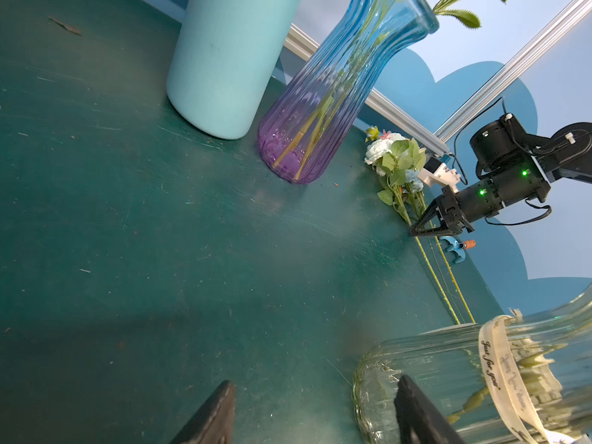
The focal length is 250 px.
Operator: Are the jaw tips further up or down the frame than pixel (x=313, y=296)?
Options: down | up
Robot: down
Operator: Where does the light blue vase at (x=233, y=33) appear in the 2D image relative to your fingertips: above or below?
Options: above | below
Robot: above
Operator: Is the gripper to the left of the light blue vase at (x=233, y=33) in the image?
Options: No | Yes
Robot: No
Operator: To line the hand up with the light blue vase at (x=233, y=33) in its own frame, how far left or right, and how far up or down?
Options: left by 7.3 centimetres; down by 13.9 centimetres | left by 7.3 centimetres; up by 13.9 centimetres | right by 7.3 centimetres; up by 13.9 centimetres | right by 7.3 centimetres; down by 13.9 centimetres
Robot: left by 7.3 centimetres; up by 13.9 centimetres
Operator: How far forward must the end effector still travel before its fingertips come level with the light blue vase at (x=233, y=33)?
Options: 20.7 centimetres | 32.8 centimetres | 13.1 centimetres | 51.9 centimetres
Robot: 20.7 centimetres
